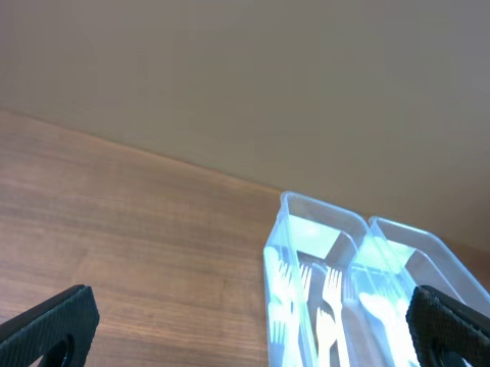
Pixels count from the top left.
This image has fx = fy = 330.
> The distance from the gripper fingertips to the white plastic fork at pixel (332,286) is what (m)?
0.414 m
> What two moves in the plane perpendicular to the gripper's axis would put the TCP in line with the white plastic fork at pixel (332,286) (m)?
right: 0.111 m / down: 0.270 m
